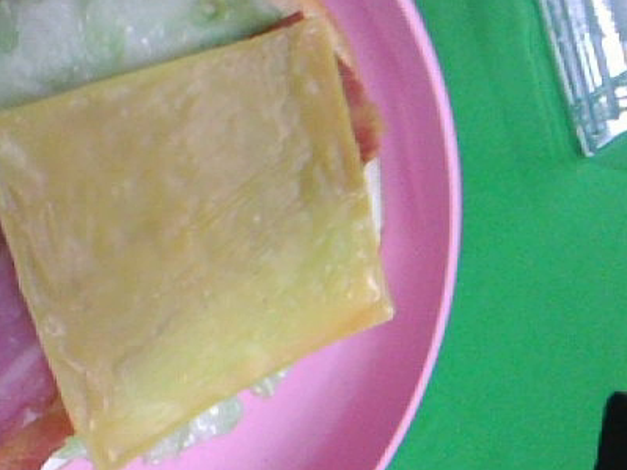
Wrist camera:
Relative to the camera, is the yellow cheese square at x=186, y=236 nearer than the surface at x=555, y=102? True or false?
true

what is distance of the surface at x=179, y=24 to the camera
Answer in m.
about 0.197 metres

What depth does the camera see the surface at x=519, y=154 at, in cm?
about 29.4 centimetres

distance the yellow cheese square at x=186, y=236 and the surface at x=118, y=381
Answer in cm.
about 3.9 centimetres

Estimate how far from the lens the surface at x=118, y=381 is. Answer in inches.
about 7.4 inches

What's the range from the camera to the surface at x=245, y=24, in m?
about 0.205 metres

